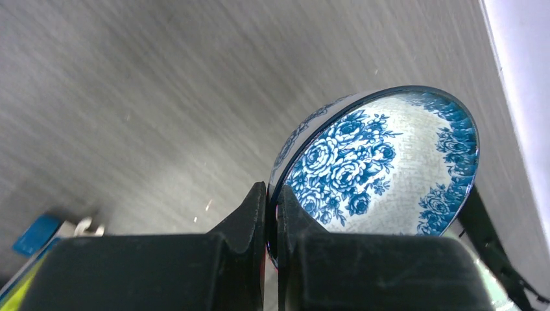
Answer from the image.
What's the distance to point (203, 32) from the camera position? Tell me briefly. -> Point (203, 32) is at a depth of 21.5 centimeters.
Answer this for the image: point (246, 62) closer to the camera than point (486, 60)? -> Yep.
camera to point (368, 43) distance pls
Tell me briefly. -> The z-distance from the camera to point (368, 43) is 27.6 centimeters.
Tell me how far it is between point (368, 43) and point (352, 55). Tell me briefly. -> Going straight from point (368, 43) to point (352, 55) covers 2.2 centimeters.
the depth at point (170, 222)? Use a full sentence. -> In this image, the depth of point (170, 222) is roughly 24.6 centimeters.
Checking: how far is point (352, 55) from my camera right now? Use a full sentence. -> As far as I can tell, point (352, 55) is 27.2 centimeters from the camera.
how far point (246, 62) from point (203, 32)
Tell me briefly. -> The distance separating point (246, 62) and point (203, 32) is roughly 4.0 centimeters.
